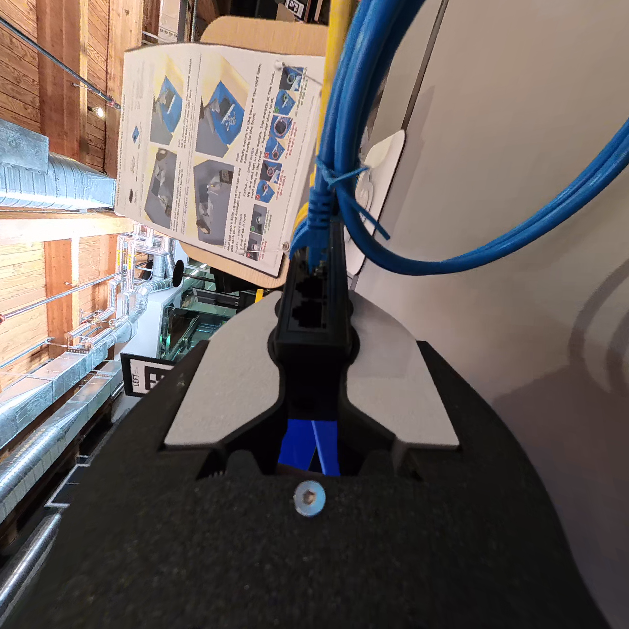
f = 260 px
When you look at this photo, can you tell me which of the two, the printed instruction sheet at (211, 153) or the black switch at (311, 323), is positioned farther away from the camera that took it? the printed instruction sheet
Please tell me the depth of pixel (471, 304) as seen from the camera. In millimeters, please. 211 millimeters
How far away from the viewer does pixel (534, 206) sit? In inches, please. 7.0 inches
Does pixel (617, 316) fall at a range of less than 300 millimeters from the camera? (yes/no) yes
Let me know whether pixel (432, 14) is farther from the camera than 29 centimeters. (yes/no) yes
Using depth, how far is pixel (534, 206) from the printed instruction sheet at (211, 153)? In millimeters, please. 424 millimeters
